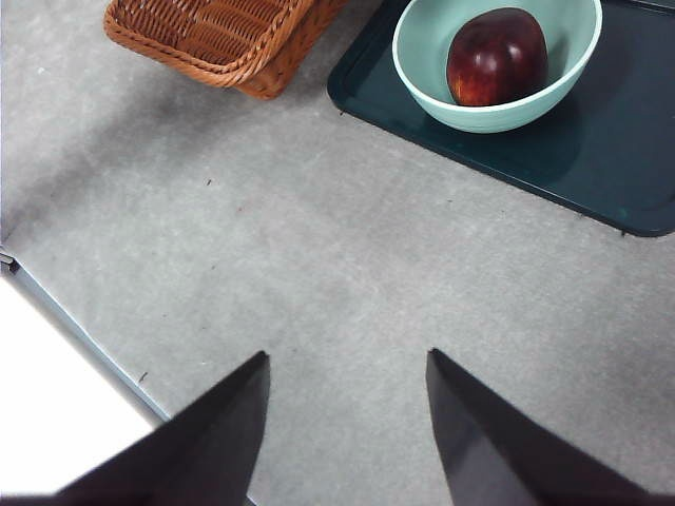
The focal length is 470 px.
The image puts the spot at pixel (3, 458) at a depth of 351 mm.
The distance from the camera to the spot at pixel (276, 116) is 394 mm.
From the viewpoint of this photo, the spot at pixel (34, 37) is 556 mm away.
